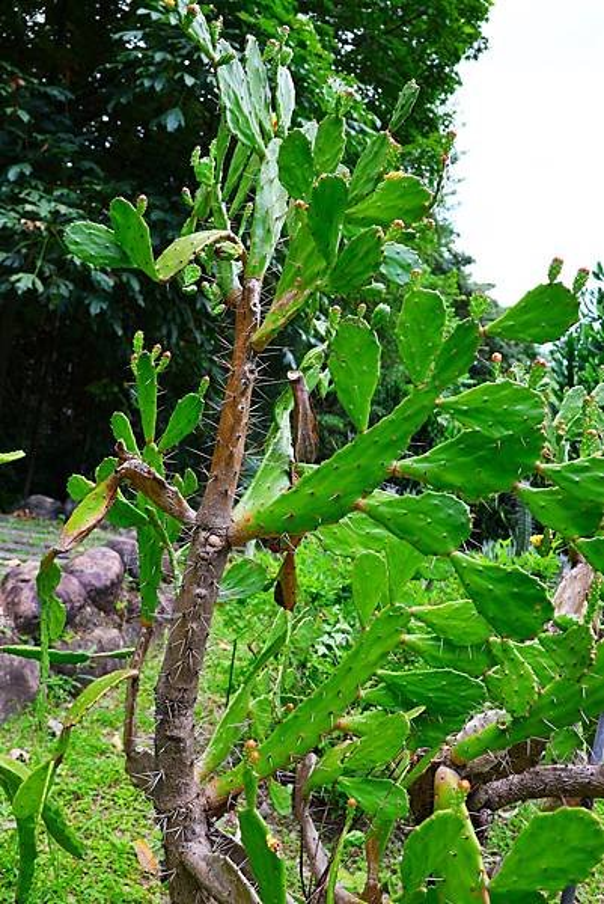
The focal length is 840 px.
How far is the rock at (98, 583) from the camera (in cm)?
262.9
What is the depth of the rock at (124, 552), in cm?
331.1
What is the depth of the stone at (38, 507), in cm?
510.2
